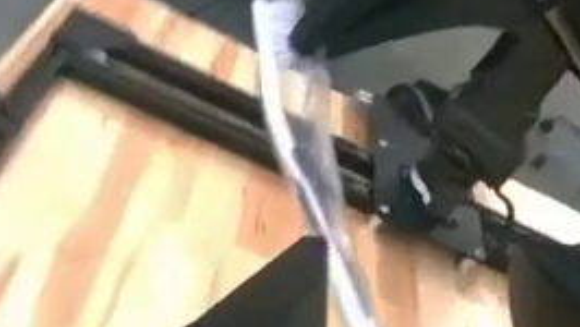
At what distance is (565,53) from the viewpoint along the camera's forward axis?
237 mm

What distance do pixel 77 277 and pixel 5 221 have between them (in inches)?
2.43

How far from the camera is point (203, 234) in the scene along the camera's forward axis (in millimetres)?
565

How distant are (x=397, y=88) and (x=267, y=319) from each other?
0.77 m

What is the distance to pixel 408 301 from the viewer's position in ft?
2.03

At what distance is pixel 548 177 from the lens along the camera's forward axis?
2.86 m

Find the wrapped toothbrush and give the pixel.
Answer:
[341, 240]

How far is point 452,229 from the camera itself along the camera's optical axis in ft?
2.25

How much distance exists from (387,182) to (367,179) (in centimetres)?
2.1

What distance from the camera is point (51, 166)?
21.51 inches

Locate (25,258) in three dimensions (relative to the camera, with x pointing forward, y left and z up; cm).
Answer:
(48.0, 17.0, -6.1)

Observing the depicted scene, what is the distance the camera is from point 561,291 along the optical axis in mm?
82

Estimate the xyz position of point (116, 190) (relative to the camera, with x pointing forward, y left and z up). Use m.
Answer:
(0.559, 0.131, -0.020)

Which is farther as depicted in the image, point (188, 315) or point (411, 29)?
point (188, 315)

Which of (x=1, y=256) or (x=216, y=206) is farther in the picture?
(x=216, y=206)

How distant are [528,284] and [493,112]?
1.769ft

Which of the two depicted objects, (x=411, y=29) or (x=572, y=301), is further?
(x=411, y=29)

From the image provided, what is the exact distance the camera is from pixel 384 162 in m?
0.71
